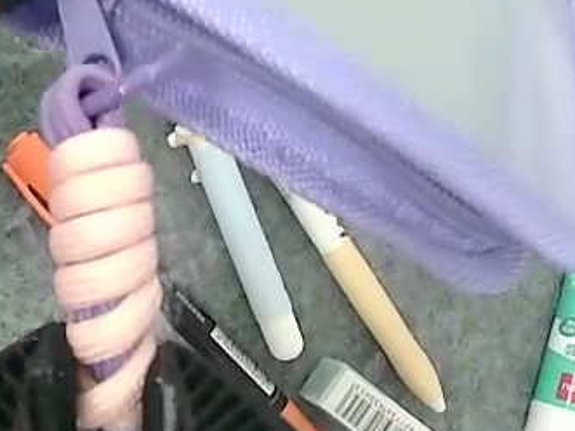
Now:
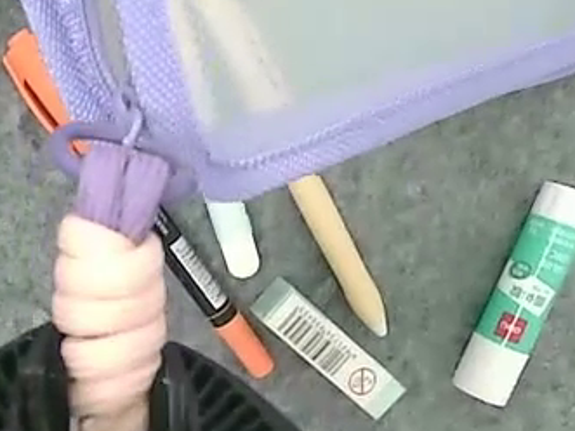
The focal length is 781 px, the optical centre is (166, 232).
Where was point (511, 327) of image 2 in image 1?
[572, 388]
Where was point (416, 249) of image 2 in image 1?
[460, 316]
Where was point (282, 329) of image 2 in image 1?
[340, 410]
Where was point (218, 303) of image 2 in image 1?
[268, 389]
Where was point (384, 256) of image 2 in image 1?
[430, 325]
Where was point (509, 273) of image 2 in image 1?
[559, 332]
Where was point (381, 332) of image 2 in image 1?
[439, 408]
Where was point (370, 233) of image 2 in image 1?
[412, 302]
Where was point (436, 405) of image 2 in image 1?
out of view
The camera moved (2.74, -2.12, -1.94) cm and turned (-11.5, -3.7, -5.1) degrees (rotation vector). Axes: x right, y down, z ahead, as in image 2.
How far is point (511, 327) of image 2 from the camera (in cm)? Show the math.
In image 1: (572, 388)
Lens distortion: small
Corrected for the turn = (572, 388) rotated by (11.5, 3.7, 5.1) degrees = (618, 270)
Disparity in x = 618 - 511 = 107 px
Pixels from centre = 618 - 166 = 452 px
Depth = (focal length * move right - pixels from centre * move ahead) / disparity = (781 * 2.74 - 452 * (-1.94)) / 107 = (2139.94 - (-876.88)) / 107 = 3016.82 / 107 = 28.2 cm
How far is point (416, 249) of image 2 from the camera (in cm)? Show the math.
In image 1: (460, 316)
Lens distortion: small
Corrected for the turn = (460, 316) rotated by (11.5, 3.7, 5.1) degrees = (516, 188)
Disparity in x = 516 - 416 = 100 px
Pixels from centre = 516 - 166 = 350 px
Depth = (focal length * move right - pixels from centre * move ahead) / disparity = (781 * 2.74 - 350 * (-1.94)) / 100 = (2139.94 - (-679)) / 100 = 2818.94 / 100 = 28.2 cm
